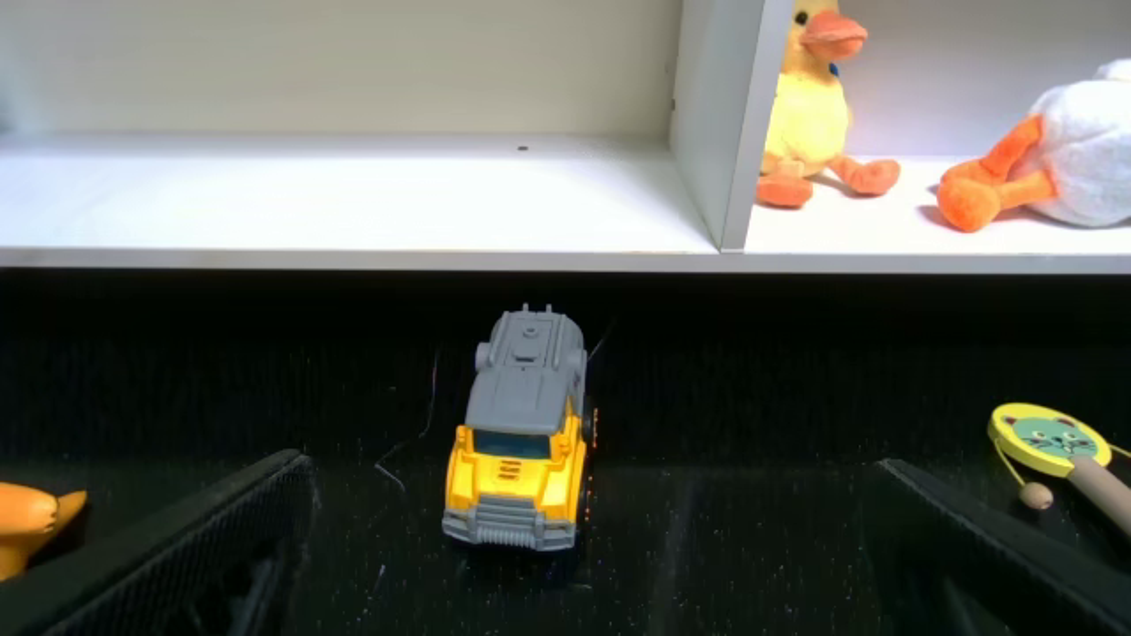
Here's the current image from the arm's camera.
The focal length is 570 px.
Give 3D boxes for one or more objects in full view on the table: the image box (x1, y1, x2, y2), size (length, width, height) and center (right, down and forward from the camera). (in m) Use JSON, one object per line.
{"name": "yellow toy truck", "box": [442, 306, 596, 551], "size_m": [0.093, 0.057, 0.072], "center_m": [-0.016, 0.057, 0.265]}

